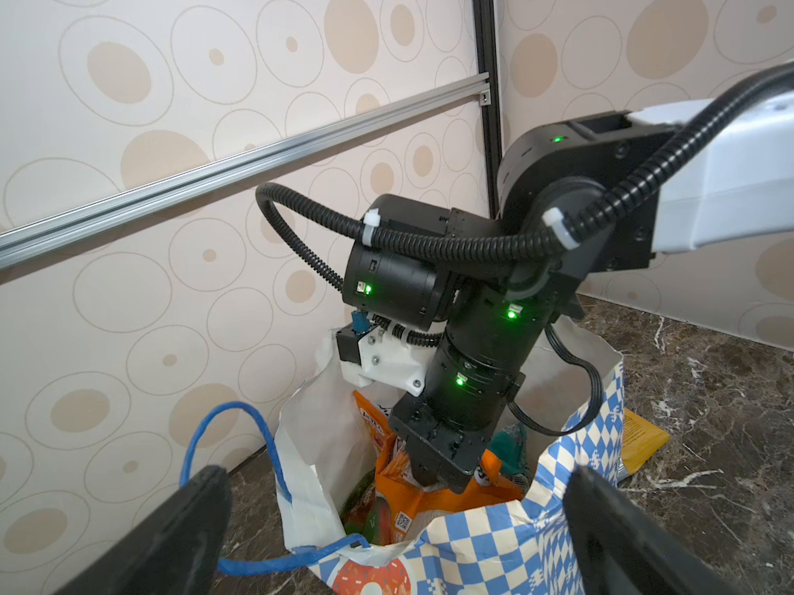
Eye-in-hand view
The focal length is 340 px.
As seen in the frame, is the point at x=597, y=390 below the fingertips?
no

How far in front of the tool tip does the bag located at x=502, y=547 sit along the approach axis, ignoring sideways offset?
1.6 inches

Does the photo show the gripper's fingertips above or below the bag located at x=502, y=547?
above

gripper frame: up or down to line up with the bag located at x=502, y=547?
down

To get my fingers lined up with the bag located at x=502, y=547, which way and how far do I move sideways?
2.2 inches right

